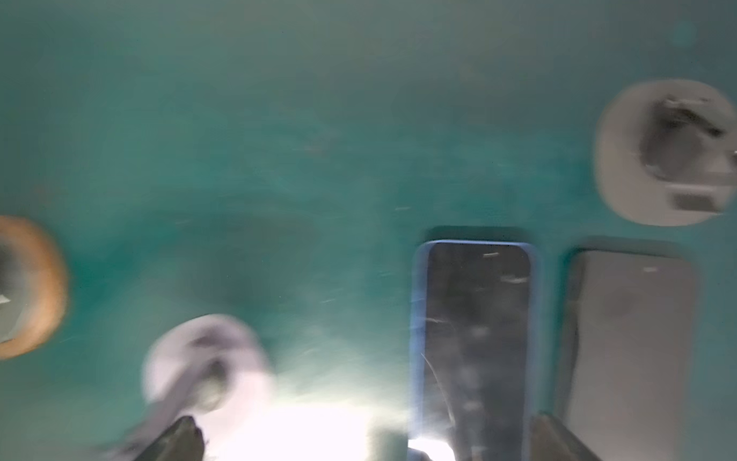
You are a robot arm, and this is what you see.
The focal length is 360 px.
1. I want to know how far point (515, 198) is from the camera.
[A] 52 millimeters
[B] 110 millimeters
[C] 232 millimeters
C
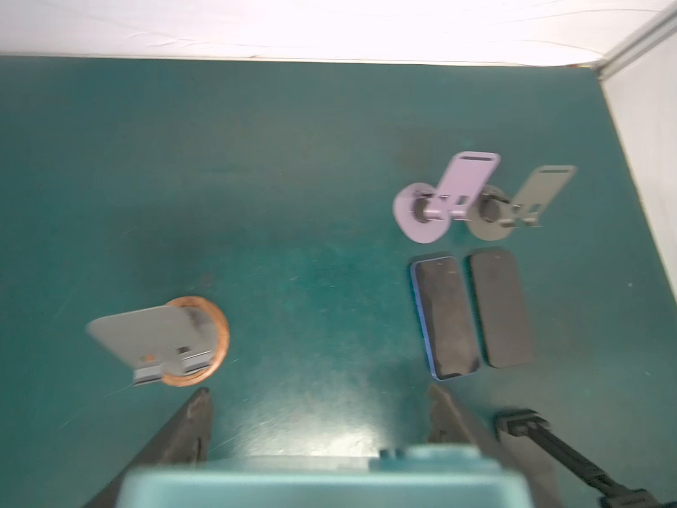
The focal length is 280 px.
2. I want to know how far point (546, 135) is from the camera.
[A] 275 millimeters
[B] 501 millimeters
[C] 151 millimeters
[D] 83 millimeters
B
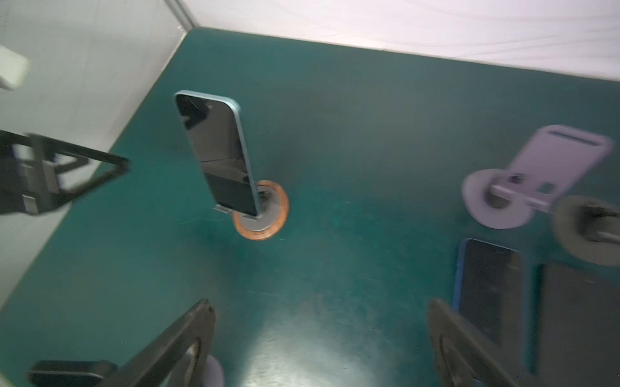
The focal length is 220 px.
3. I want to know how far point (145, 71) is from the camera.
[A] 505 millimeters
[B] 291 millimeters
A
